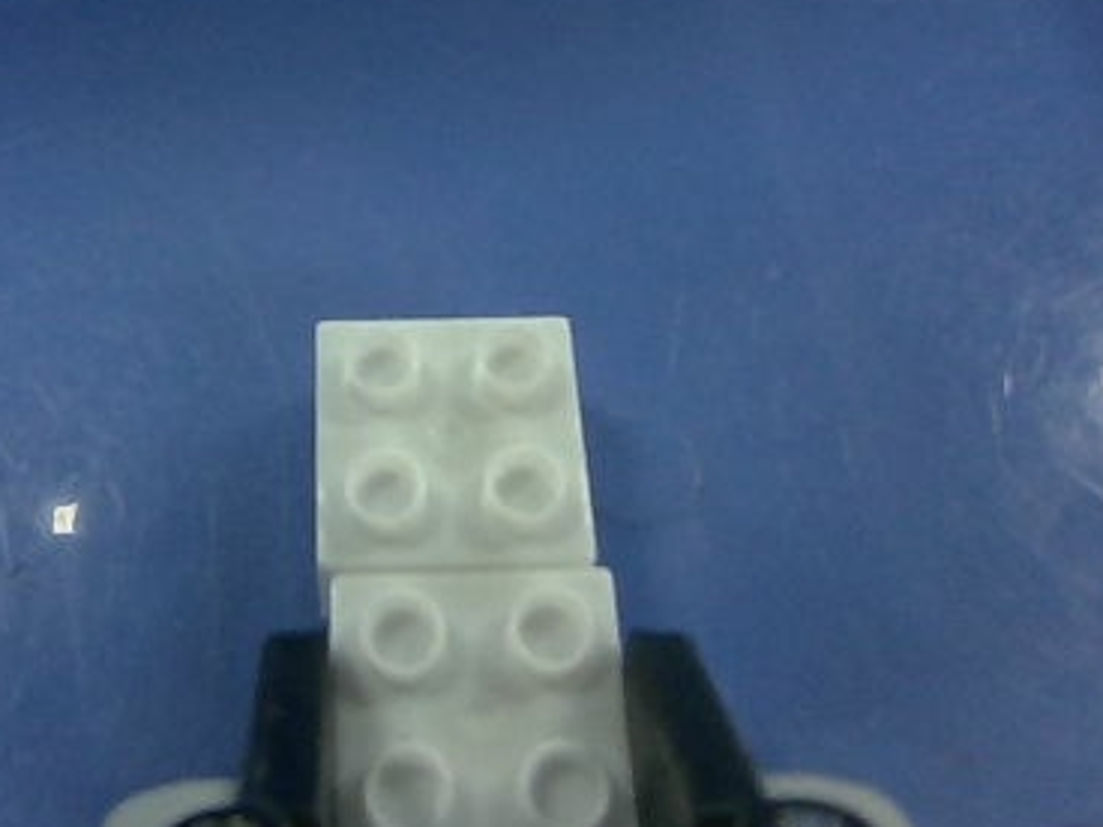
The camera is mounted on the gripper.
* **the block @ (451, 465)_width:** 3.2 cm
* **camera range to the block @ (451, 465):** 16.7 cm
